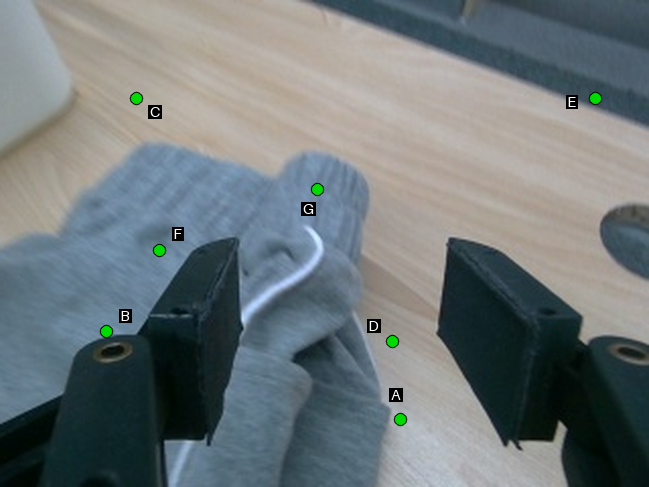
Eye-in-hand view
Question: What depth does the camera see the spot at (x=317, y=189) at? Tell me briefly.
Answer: Somewhere near 175 millimeters.

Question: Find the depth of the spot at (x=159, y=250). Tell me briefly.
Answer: 185 millimeters, roughly.

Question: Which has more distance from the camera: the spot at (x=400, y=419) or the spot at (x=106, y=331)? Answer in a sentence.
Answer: That's the spot at (x=400, y=419).

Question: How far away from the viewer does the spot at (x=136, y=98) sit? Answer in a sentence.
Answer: It's about 311 millimeters away.

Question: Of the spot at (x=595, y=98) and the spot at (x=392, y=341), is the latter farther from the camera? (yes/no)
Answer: no

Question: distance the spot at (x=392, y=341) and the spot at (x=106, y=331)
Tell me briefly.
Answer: Close to 125 millimeters.

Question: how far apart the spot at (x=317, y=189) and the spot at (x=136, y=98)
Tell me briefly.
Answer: Around 208 millimeters.

